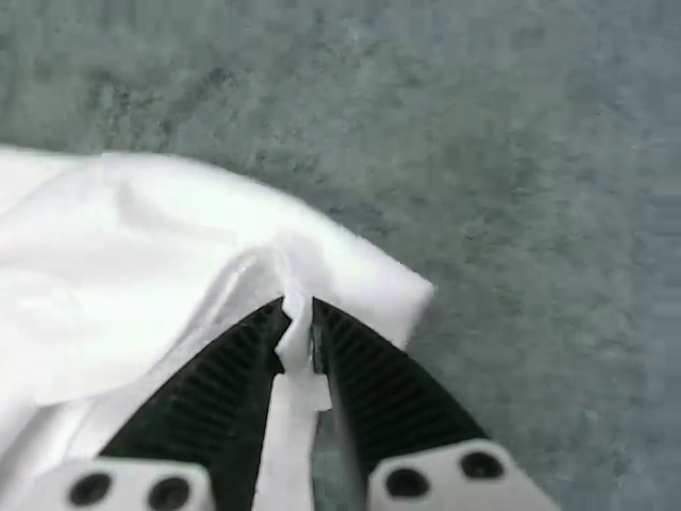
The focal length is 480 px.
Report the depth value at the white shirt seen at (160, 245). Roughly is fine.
about 5 inches

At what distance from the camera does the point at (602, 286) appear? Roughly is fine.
about 8 inches

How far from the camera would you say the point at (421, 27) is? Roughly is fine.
about 7 inches

